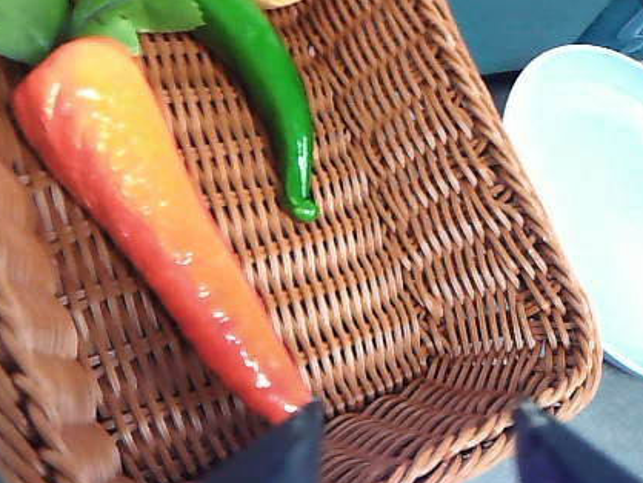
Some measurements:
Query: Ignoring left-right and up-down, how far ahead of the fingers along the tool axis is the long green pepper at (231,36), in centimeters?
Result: About 17.2 cm
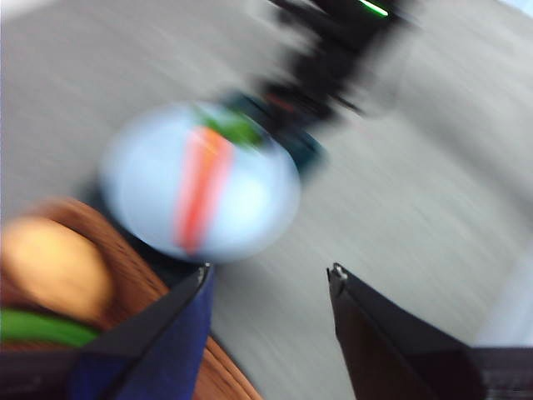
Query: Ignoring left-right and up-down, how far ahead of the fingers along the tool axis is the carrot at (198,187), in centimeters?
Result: About 31.6 cm
